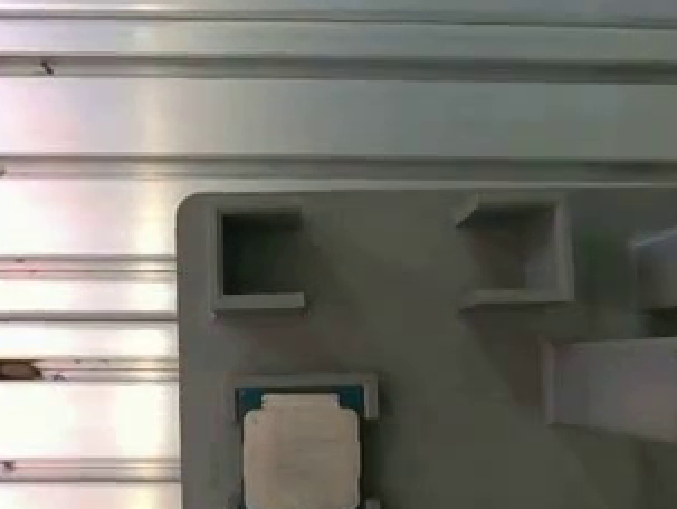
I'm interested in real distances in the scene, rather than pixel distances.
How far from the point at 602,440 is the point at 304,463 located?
4.63 inches

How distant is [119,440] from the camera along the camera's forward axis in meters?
0.335

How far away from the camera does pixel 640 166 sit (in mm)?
365

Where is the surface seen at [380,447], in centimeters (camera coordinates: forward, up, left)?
(33.7, -7.4, -1.6)

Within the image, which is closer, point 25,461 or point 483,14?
point 25,461

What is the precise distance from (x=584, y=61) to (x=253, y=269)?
0.156 meters

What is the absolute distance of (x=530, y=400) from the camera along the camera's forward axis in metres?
0.344

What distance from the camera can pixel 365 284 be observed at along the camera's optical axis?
0.343 meters

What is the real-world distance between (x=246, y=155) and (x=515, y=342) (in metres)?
0.127

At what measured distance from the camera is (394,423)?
0.338 metres

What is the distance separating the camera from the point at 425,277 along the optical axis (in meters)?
0.345

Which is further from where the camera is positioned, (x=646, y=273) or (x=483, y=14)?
(x=483, y=14)

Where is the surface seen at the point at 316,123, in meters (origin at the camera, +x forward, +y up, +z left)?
(0.355, 0.051, 0.009)

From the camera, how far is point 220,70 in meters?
0.356

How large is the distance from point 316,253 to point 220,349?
0.171 feet

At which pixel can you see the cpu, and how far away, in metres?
[302,461], 0.319 metres

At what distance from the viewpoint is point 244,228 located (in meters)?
0.338
